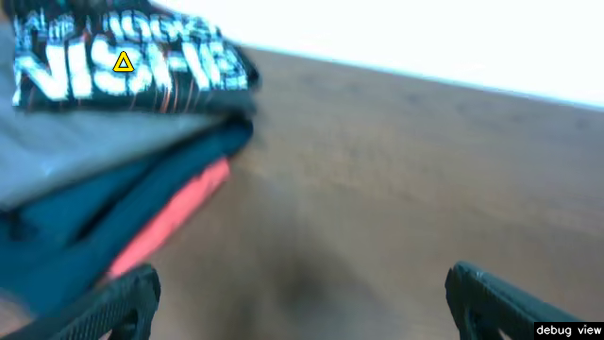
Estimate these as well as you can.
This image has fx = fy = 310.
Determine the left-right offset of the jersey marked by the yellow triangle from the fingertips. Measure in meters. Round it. left 0.15 m
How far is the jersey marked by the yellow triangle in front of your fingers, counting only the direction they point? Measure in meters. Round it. 0.19 m
